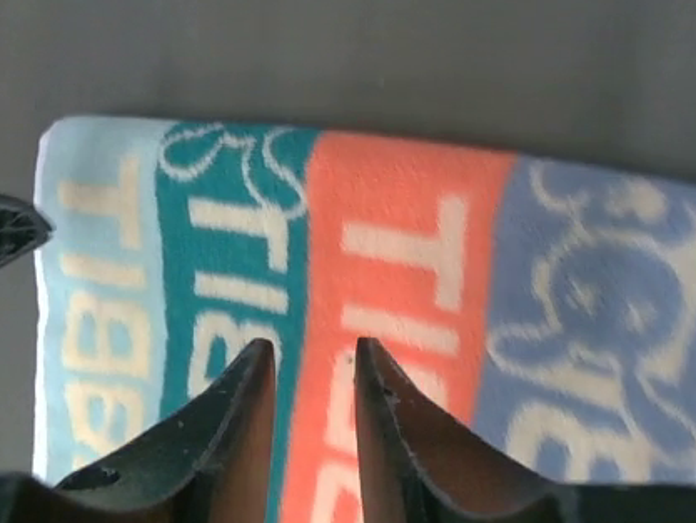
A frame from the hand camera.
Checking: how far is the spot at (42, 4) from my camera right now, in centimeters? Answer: 28.4
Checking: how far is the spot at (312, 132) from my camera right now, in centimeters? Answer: 21.0
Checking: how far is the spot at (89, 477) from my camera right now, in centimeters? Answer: 7.3
